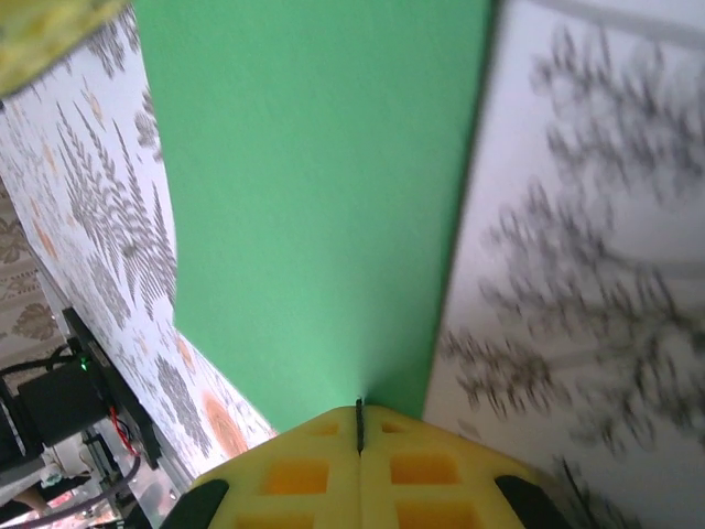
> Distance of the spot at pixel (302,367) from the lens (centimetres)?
10.8 centimetres
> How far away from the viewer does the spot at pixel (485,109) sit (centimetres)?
5.0 centimetres
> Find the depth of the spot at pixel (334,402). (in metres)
0.102 metres
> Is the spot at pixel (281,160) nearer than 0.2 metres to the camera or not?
yes
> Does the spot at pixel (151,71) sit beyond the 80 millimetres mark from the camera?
yes
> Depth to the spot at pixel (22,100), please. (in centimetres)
24.3 centimetres
